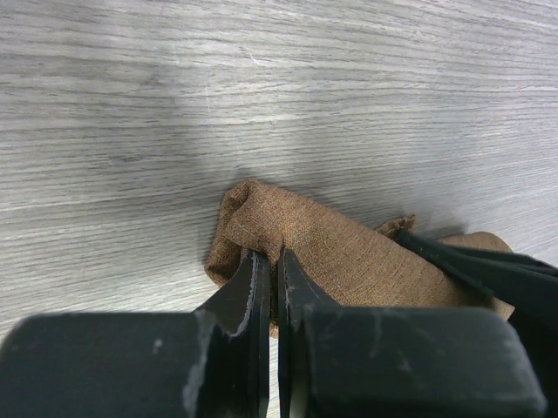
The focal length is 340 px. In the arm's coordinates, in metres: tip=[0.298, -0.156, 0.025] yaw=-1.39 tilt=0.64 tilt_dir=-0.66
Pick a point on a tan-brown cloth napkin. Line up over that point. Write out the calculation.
Tan-brown cloth napkin: pixel (353, 260)
Where the gripper would land: (257, 237)
Offset right in the image ≈ 0.034 m
Offset up in the image ≈ -0.007 m
Image right, in the arm's axes = (cos(yaw), sin(yaw)) = (cos(-1.39), sin(-1.39)) = (0.180, -0.984)
Image up, in the arm's axes = (-sin(yaw), cos(yaw)) = (0.984, 0.180)
Move = offset right × image right + offset up × image up = 0.034 × (0.180, -0.984) + (-0.007) × (0.984, 0.180) = (-0.001, -0.035) m
Target = tip + move = (0.298, -0.156) + (-0.001, -0.035) = (0.297, -0.191) m
Length of the move = √((-0.001)² + (-0.035)²) = 0.035 m
Lined up before moving (within 0.02 m)? 0.035 ≥ 0.02, so no
